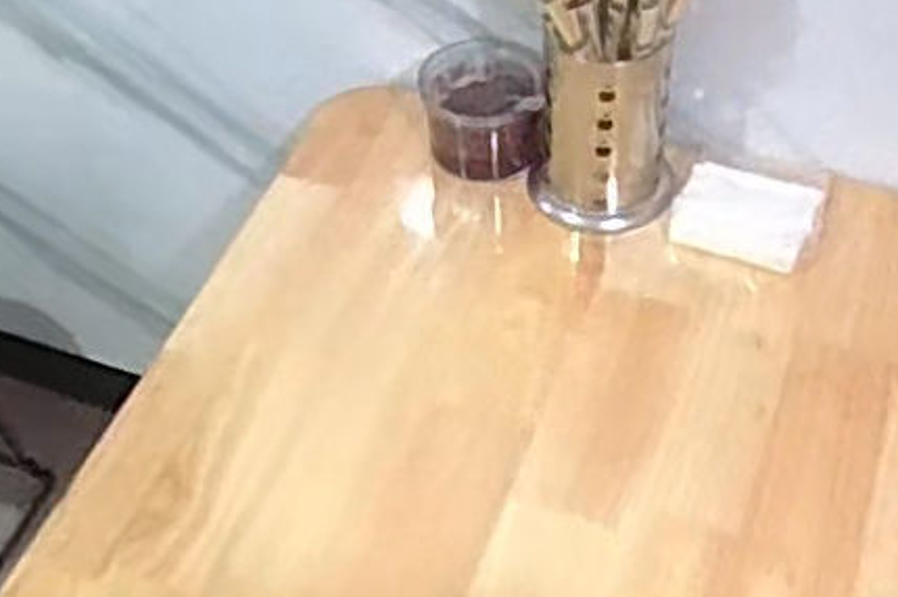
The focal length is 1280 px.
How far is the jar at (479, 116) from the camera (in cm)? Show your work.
Edge pixels: (479, 33), (479, 182)
Physical size ≈ 13.1 cm
Size in the image = 182 - 33 = 149 px
Distance = focal length * physical size / size in the image = 1280 * 13.1 / 149 = 112.5 cm
